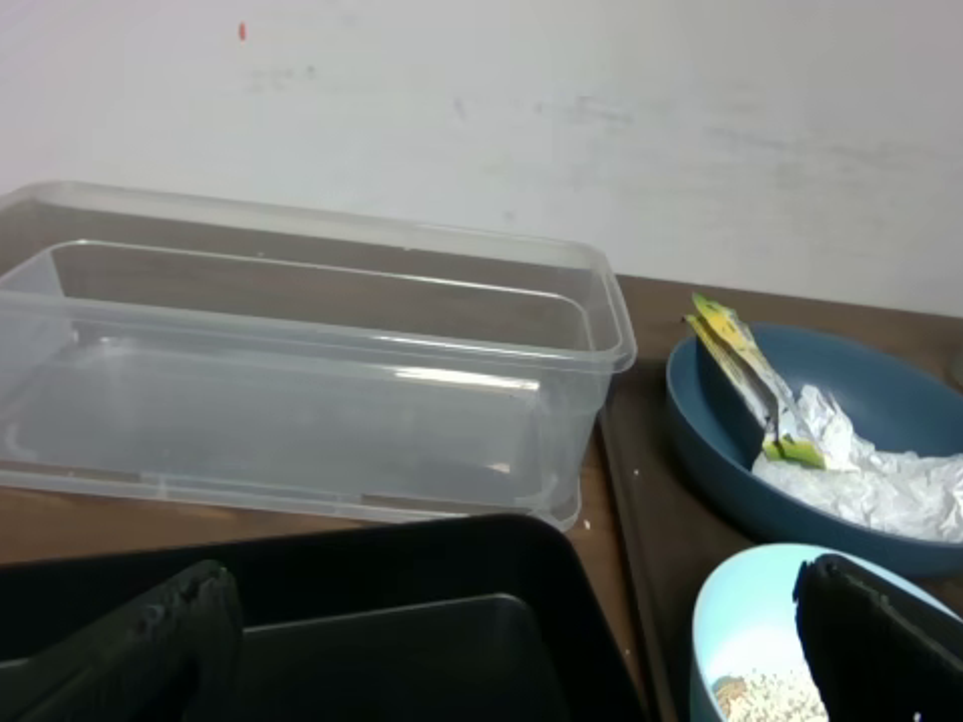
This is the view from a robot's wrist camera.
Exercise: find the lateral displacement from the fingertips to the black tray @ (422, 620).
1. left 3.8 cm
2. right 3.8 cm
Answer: 1
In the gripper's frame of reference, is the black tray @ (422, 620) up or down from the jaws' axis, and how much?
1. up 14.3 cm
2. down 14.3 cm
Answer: 2
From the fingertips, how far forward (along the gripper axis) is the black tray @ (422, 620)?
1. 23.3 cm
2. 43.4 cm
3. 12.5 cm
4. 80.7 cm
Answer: 3
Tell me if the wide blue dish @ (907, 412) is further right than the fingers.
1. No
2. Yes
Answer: 2
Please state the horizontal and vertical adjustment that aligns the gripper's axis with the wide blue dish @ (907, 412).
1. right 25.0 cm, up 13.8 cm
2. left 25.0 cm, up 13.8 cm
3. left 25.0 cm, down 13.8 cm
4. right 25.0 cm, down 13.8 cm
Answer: 4
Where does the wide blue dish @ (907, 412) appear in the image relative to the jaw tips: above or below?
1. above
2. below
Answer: 1
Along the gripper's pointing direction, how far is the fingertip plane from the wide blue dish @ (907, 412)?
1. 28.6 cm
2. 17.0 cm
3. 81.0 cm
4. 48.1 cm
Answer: 1
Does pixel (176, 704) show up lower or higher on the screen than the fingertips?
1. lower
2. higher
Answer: 1
